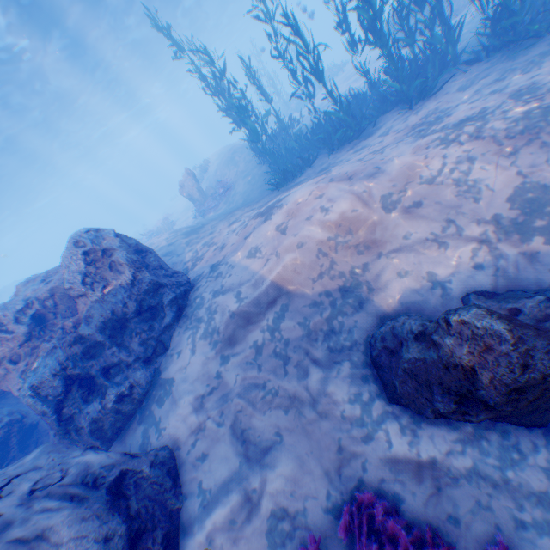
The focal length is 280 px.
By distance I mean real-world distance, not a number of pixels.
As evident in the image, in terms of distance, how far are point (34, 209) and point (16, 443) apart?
50.4 metres

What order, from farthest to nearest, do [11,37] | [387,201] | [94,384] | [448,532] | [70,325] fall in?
[11,37] → [70,325] → [94,384] → [387,201] → [448,532]

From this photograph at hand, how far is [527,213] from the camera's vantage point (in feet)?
13.7

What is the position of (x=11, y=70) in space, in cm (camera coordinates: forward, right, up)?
(1590, -1523, 1180)

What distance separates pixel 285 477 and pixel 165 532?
6.28 feet

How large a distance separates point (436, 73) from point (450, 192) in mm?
6323

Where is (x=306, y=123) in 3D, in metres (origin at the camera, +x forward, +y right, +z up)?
(17.89, 2.04, 9.87)

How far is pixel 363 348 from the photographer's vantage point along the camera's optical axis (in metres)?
4.41

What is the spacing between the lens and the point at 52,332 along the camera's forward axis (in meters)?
6.43

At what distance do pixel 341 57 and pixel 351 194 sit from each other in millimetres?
45458

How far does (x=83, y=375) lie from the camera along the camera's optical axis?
5629 mm

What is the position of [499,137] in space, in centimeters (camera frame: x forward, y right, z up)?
(495, 404, 248)

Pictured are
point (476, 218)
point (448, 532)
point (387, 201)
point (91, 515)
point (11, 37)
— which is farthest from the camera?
point (11, 37)

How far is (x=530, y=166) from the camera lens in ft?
14.5

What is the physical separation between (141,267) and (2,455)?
564 centimetres

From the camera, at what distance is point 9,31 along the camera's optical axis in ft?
44.8

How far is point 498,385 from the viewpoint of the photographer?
2.35 meters

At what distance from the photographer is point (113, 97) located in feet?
98.6

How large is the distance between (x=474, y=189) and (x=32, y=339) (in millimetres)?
9619

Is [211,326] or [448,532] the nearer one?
[448,532]

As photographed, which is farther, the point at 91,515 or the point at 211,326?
the point at 211,326

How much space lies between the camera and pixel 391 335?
3.96m
